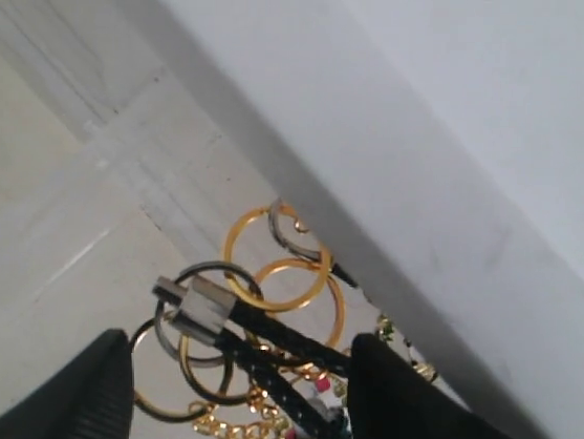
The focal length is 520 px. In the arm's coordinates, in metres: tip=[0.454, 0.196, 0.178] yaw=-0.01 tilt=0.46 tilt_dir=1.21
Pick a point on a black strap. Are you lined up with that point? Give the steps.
Black strap: pixel (275, 336)
Spot straight below the gripper: (237, 360)
Gap right in the picture ≈ 0.010 m
Gap up in the picture ≈ 0.006 m
Picture right, in the arm's axes = (cos(yaw), sin(yaw)) = (cos(-0.01), sin(-0.01)) = (1.000, -0.010)
Picture up, in the arm's axes = (-sin(yaw), cos(yaw)) = (0.010, 1.000)
Move = gap right × picture right + gap up × picture up = 0.010 × (1.000, -0.010) + 0.006 × (0.010, 1.000) = (0.010, 0.006) m
Target = tip + move = (0.454, 0.196) + (0.010, 0.006) = (0.464, 0.202) m
Distance to move = √(0.010² + 0.006²) = 0.012 m
Lined up (within 0.02 m)? 0.012 < 0.02, so yes
